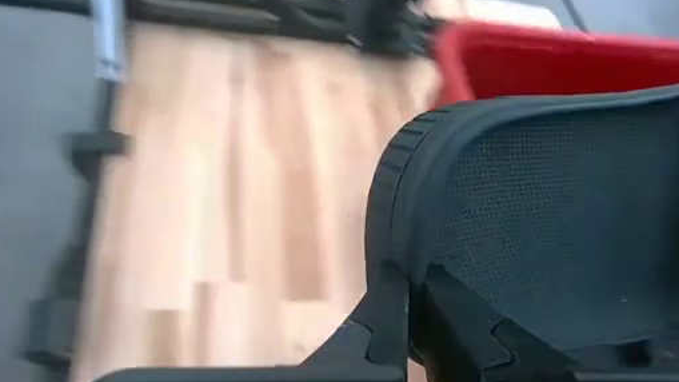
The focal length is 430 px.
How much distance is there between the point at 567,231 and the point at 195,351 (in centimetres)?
37.2

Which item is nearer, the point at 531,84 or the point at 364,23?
the point at 531,84

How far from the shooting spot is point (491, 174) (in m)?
0.134

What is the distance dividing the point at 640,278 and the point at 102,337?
43.0cm

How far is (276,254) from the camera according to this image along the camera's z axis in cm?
48.7

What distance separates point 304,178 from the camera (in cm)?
54.8

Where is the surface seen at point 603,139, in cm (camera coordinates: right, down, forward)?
(9.8, -1.9, 15.4)

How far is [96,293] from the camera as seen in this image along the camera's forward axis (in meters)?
0.428

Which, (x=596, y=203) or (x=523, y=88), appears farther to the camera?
(x=523, y=88)

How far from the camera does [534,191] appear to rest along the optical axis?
0.143 meters

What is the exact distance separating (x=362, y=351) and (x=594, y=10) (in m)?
3.135

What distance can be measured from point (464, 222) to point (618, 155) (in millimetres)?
77

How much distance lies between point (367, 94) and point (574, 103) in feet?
1.714

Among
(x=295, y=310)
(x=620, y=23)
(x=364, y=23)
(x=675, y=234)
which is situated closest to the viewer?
(x=675, y=234)

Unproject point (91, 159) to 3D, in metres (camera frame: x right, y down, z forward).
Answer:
(-0.274, -0.034, 0.500)

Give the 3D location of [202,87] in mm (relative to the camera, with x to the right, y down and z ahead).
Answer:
(-180, -136, 588)

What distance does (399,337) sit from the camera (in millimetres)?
66

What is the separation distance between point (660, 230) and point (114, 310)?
1.448ft

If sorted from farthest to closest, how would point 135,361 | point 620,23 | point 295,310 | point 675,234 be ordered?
point 620,23 > point 295,310 > point 135,361 > point 675,234

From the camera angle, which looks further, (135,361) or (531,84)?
(531,84)

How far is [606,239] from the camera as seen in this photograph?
16.2 centimetres

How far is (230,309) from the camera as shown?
445mm

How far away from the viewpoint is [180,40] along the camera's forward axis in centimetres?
62.3
